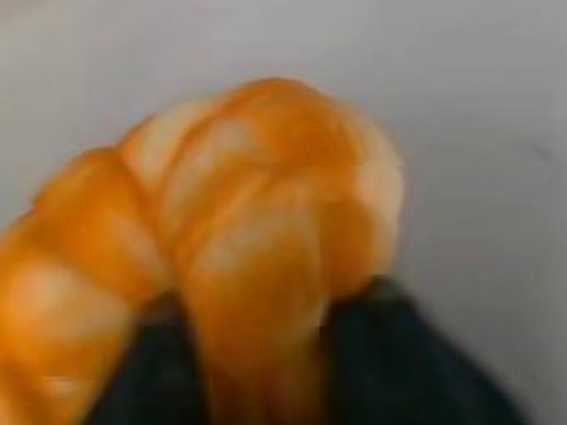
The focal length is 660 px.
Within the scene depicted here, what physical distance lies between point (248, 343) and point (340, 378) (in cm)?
1.2

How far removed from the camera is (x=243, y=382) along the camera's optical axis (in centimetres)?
7.9

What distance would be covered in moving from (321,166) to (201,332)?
0.092 feet

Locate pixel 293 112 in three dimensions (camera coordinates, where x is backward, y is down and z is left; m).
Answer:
(-0.099, -0.014, -0.001)

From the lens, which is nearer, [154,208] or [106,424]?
[106,424]

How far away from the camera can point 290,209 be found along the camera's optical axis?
88mm

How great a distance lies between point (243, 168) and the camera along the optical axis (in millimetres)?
94

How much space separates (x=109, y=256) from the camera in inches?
3.83

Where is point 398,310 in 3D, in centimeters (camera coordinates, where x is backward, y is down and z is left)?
(-8.1, 1.2, -1.4)

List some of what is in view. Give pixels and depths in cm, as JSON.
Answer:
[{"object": "orange snack", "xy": [179, 231], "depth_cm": 9.4}]

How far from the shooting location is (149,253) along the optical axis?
0.316 feet

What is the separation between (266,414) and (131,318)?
0.082 ft

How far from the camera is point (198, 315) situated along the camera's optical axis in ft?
0.279

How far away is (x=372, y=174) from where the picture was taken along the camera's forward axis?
0.094m

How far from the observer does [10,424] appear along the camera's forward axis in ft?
0.284

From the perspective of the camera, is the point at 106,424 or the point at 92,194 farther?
the point at 92,194

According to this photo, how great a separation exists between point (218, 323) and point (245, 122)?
3.2 centimetres
